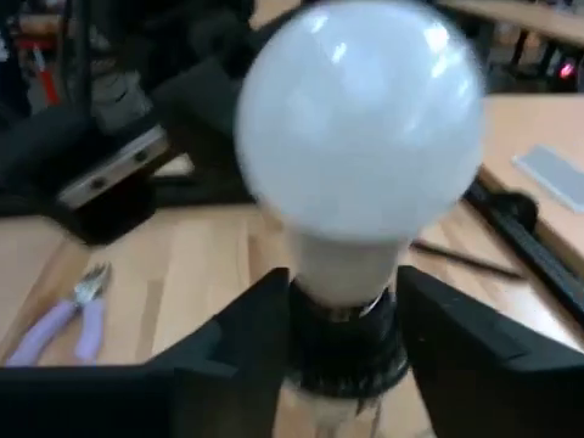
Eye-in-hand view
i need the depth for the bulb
Its depth is about 72mm.
